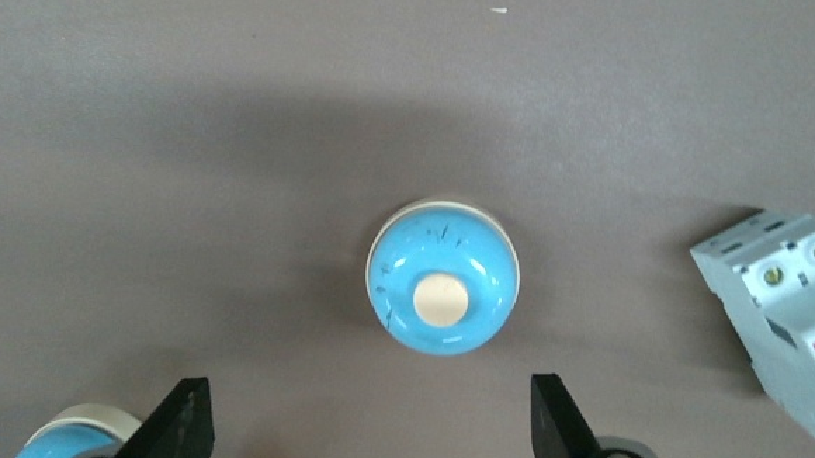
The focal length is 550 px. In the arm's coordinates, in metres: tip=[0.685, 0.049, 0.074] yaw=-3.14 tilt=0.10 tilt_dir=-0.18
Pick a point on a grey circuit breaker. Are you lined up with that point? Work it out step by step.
Grey circuit breaker: at (791, 318)
Spot straight below the gripper: (388, 331)
Gap right in the image ≈ 0.134 m
Gap up in the image ≈ 0.015 m
Image right, in the arm's axes = (cos(yaw), sin(yaw)) = (cos(-3.14), sin(-3.14)) = (-1.000, -0.002)
Image up, in the arm's axes = (-sin(yaw), cos(yaw)) = (0.002, -1.000)
Move = gap right × image right + gap up × image up = 0.134 × (-1.000, -0.002) + 0.015 × (0.002, -1.000) = (-0.134, -0.015) m
Target = tip + move = (0.685, 0.049) + (-0.134, -0.015) = (0.551, 0.034) m
Length of the move = √((-0.134)² + (-0.015)²) = 0.135 m
Lined up (within 0.02 m)? 0.135 ≥ 0.02, so no
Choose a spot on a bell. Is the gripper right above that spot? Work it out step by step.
Bell: at (441, 297)
Spot straight below the gripper: (388, 331)
Gap right in the image ≈ 0.020 m
Gap up in the image ≈ 0.017 m
Image right, in the arm's axes = (cos(yaw), sin(yaw)) = (cos(-3.14), sin(-3.14)) = (-1.000, -0.002)
Image up, in the arm's axes = (-sin(yaw), cos(yaw)) = (0.002, -1.000)
Move = gap right × image right + gap up × image up = 0.020 × (-1.000, -0.002) + 0.017 × (0.002, -1.000) = (-0.020, -0.017) m
Target = tip + move = (0.685, 0.049) + (-0.020, -0.017) = (0.665, 0.032) m
Length of the move = √((-0.020)² + (-0.017)²) = 0.026 m
Lined up (within 0.02 m)? 0.026 ≥ 0.02, so no
